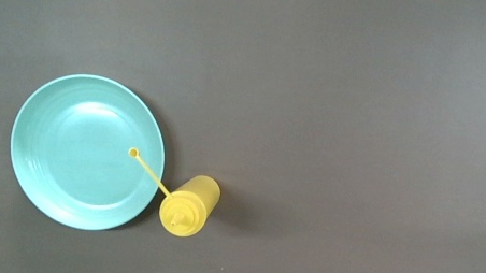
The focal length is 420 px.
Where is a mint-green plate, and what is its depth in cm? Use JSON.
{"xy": [77, 127], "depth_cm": 54.4}
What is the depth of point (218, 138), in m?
0.55
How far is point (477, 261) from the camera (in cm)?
57.4
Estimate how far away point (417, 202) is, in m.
0.56
